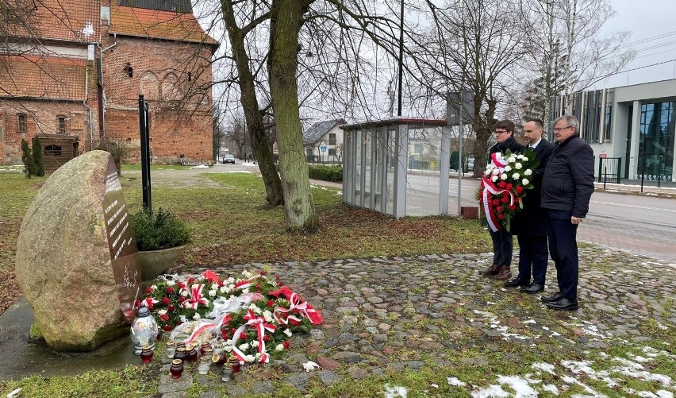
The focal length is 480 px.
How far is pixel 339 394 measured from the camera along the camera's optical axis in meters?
3.21

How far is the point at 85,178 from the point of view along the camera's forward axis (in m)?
3.74

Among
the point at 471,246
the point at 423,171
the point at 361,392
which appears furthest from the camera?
the point at 423,171

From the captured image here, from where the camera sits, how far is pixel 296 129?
9250mm

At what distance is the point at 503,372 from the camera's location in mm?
3551

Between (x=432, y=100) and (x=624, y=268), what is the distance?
4480 millimetres

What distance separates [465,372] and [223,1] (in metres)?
9.09

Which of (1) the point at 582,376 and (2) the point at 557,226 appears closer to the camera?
(1) the point at 582,376

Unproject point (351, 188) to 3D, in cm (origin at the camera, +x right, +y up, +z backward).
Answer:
(44, 33, -1526)

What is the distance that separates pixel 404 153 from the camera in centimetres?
1195

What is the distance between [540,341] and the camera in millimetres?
4160

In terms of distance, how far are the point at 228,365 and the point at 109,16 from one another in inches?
1838

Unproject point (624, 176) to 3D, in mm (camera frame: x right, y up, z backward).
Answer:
(22404, 1740, -37531)

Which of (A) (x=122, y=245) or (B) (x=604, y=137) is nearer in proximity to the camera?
(A) (x=122, y=245)

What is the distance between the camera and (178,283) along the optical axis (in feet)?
16.2

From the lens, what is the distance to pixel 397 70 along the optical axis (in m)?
9.33

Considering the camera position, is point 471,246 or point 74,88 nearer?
point 471,246

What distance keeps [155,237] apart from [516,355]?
154 inches

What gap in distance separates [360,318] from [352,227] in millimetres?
6226

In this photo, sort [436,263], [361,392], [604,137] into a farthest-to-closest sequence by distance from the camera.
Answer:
1. [604,137]
2. [436,263]
3. [361,392]

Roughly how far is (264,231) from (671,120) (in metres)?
36.4

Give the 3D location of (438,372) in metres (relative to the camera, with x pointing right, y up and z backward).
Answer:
(0.74, -1.28, -3.53)

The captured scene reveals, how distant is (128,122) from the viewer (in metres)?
45.3
